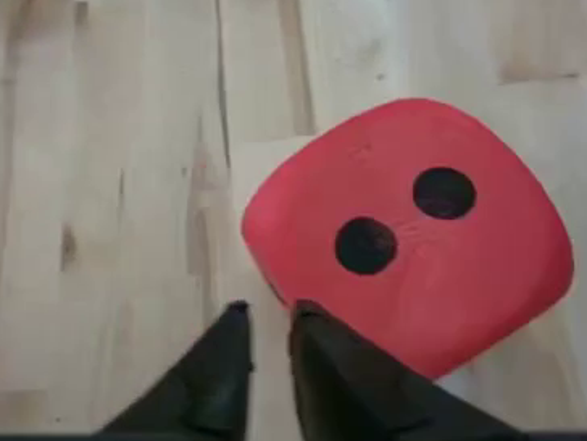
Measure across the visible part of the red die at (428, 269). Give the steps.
Actual span: about 7.4 cm
Endpoints: (335, 129), (482, 350)
Span in the image = sqrt((482 - 335)^2 + (350 - 129)^2) = 265 px
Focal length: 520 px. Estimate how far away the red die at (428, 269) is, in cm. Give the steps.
Depth = focal length * actual span / span in the image = 520 * 7.4 / 265 = 14.5 cm
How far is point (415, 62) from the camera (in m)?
0.257
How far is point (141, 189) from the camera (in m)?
0.262
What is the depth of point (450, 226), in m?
0.142
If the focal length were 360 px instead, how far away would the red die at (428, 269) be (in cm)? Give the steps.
Depth = focal length * actual span / span in the image = 360 * 7.4 / 265 = 10.1 cm
